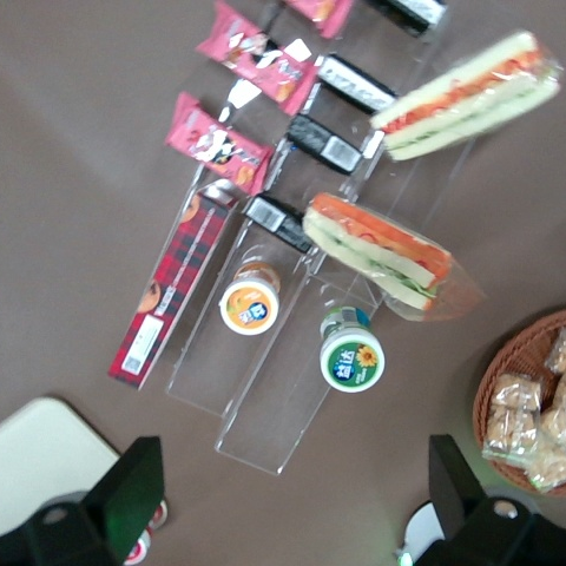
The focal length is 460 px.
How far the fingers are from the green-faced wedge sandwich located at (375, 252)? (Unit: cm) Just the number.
24.2
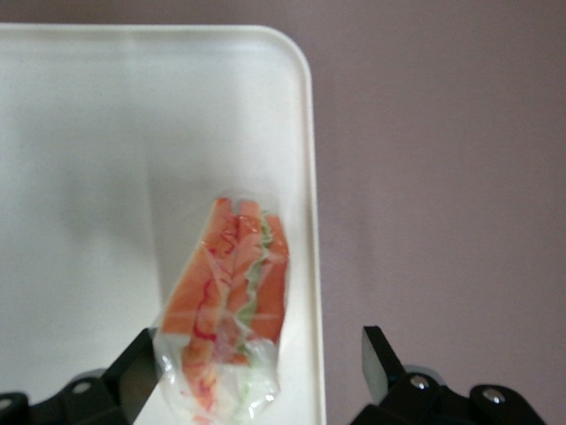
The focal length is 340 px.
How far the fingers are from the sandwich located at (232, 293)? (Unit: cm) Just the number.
2.4
